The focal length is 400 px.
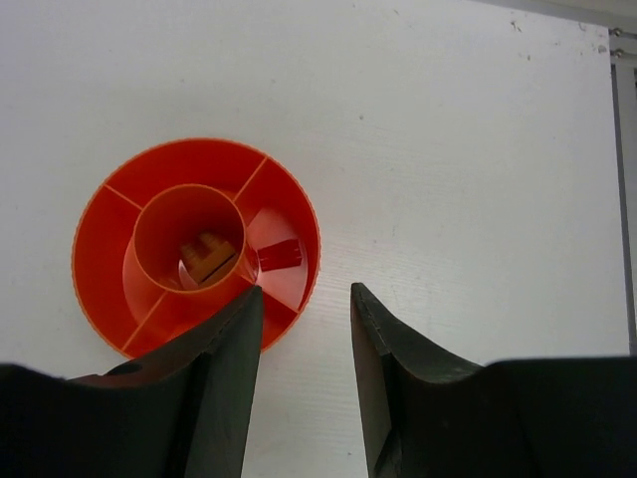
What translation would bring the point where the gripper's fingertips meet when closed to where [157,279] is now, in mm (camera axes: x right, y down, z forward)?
(-85, 2, 69)

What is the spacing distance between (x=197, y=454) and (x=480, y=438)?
0.05 meters

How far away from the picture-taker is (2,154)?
33.8 cm

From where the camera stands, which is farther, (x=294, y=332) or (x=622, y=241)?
(x=622, y=241)

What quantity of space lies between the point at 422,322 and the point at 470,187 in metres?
0.14

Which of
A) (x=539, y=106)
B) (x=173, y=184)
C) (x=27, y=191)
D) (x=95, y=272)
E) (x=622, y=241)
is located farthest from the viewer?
(x=539, y=106)

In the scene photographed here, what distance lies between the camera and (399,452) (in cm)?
6.6

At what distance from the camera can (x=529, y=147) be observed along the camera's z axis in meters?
0.39

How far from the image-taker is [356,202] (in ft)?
1.17

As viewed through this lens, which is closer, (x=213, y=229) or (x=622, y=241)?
(x=213, y=229)

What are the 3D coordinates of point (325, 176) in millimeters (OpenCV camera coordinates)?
(5, -59, 359)

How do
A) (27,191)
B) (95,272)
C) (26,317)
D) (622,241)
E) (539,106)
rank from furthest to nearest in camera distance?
(539,106) > (622,241) > (27,191) > (26,317) > (95,272)

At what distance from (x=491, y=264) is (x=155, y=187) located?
28.6cm

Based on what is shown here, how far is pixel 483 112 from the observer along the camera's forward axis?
392 millimetres

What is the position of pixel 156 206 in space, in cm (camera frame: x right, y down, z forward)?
(-9.3, -2.0, 22.2)

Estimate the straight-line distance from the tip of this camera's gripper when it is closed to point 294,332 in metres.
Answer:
0.18

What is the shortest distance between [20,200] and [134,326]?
0.559 ft

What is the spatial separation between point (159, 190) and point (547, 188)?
0.35 metres

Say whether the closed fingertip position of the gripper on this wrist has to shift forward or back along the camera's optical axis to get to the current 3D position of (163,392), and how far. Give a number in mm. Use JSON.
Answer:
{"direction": "back", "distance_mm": 94}

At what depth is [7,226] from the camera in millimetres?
323

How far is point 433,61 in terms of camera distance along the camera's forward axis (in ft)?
1.32

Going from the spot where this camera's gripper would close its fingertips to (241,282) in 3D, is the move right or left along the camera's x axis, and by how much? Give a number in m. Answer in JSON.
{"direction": "left", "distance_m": 0.042}

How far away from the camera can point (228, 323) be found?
10.2 cm

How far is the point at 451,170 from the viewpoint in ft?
1.22

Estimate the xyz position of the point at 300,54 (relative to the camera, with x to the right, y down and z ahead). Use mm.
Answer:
(-20, -187, 390)

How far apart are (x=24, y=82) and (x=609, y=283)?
569 mm

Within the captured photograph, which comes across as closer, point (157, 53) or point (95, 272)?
point (95, 272)
